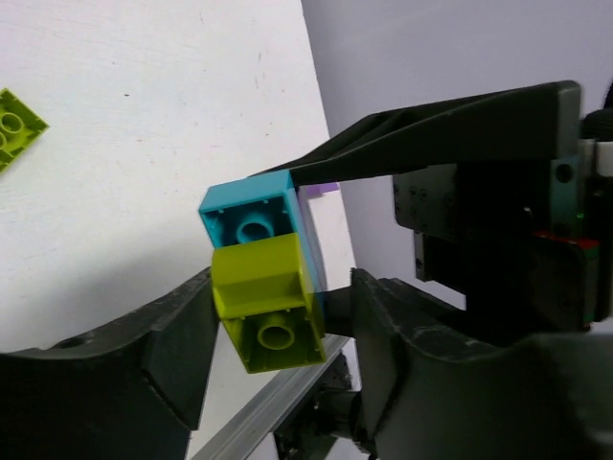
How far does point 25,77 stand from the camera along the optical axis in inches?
10.47

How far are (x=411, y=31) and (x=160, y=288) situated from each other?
1.880 feet

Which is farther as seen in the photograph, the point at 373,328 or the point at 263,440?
the point at 263,440

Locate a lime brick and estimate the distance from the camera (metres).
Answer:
(268, 297), 0.131 metres

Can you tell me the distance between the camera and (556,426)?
0.117ft

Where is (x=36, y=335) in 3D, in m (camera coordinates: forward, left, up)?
(0.255, 0.180, -0.070)

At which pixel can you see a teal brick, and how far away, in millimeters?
(247,216), 137 millimeters

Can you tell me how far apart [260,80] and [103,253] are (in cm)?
32.5

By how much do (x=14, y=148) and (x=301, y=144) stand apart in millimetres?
403

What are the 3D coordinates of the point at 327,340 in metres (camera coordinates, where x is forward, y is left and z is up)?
(0.588, -0.043, -0.167)

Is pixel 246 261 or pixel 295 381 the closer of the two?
pixel 246 261

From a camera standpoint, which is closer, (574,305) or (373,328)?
(373,328)

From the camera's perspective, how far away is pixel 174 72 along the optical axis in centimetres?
38.5

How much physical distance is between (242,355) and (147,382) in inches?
2.69

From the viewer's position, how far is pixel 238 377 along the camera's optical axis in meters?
0.42

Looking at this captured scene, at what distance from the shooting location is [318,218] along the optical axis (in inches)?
23.98

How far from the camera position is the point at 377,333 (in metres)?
0.10

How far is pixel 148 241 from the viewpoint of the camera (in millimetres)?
338

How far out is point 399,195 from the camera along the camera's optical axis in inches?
7.92
